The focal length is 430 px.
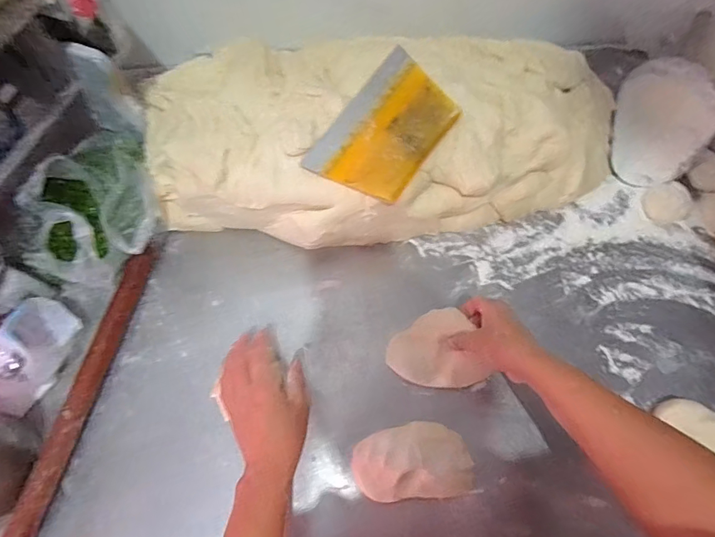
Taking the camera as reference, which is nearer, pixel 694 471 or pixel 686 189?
pixel 694 471

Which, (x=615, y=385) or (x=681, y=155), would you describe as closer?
(x=615, y=385)

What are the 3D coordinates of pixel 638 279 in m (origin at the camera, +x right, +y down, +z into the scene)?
(0.396, 0.016, 0.608)

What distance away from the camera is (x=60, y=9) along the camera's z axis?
447 mm

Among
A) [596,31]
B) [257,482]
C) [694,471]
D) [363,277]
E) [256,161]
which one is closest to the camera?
[694,471]

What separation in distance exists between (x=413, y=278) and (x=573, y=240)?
0.815 ft

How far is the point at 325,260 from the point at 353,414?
0.212 metres

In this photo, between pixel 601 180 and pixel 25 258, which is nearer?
pixel 25 258

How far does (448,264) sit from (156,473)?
46.4cm

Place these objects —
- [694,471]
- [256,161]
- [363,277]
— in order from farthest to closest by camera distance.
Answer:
[363,277] → [256,161] → [694,471]

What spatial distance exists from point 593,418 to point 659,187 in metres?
0.449

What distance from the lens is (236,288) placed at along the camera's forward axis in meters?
0.598

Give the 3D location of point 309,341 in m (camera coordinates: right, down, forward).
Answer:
(-0.065, 0.098, 0.573)

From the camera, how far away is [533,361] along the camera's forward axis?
420 millimetres

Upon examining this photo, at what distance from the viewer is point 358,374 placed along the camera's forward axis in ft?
1.833

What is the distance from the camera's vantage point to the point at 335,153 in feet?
1.748

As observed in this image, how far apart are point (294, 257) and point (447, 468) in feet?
1.104

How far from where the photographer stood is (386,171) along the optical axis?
52.9cm

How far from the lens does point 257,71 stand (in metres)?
0.600

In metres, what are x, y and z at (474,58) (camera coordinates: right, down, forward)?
(0.170, -0.307, 0.627)

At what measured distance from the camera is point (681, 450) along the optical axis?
33.8 cm

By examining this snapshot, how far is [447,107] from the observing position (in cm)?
53.6

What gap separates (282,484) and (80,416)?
0.299m
